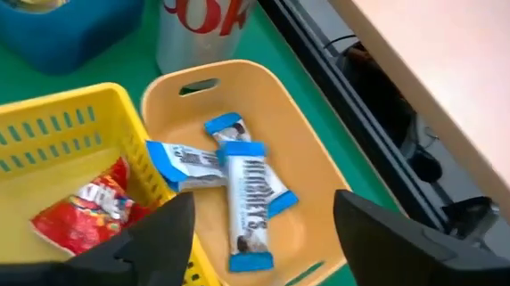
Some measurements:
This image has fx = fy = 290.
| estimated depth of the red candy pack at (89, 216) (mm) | 165 |
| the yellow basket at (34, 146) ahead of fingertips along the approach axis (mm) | 72 |
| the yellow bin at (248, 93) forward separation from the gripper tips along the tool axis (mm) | 141 |
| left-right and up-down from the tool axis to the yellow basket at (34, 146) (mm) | 133 left, then 2 up |
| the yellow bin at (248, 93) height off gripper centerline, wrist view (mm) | 24 up |
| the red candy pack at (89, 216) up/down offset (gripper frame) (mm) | 33 down |
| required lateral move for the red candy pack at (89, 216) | left |
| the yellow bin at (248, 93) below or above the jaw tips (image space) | above |
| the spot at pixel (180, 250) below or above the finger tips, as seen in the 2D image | below |
